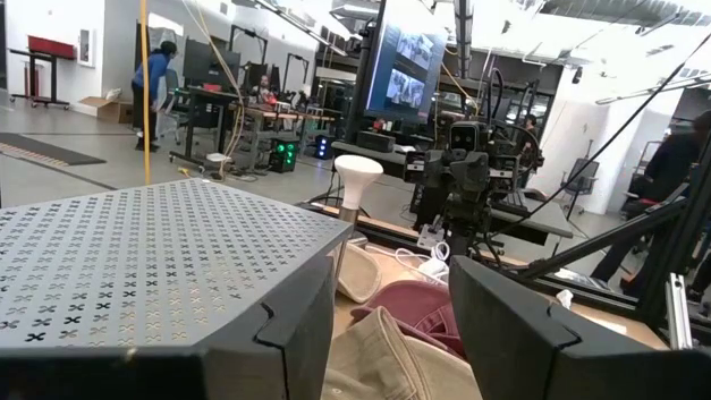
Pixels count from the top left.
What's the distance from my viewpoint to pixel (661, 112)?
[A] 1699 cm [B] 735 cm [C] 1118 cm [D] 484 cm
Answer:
D
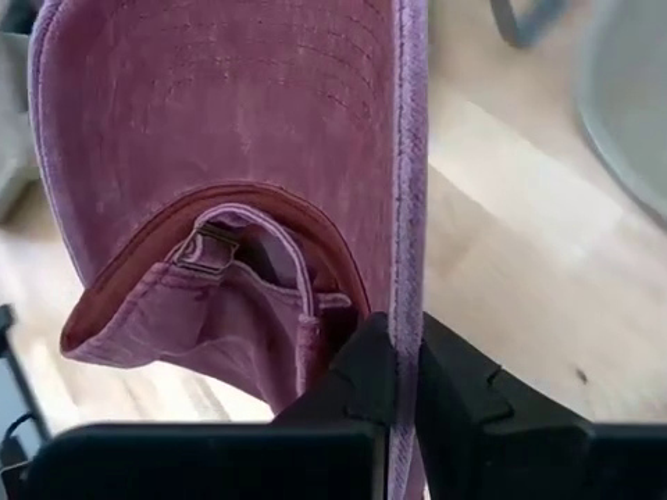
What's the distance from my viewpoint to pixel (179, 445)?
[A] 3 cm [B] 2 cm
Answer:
A
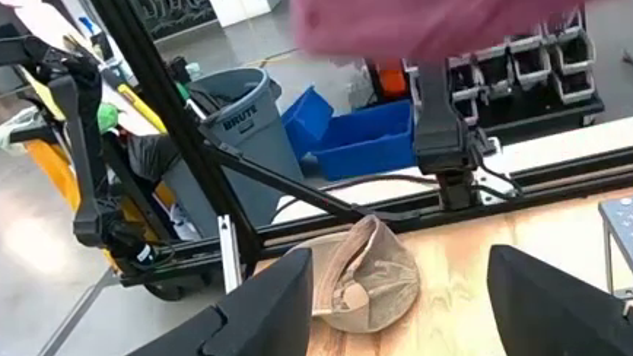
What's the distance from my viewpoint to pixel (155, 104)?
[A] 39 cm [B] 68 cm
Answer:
B
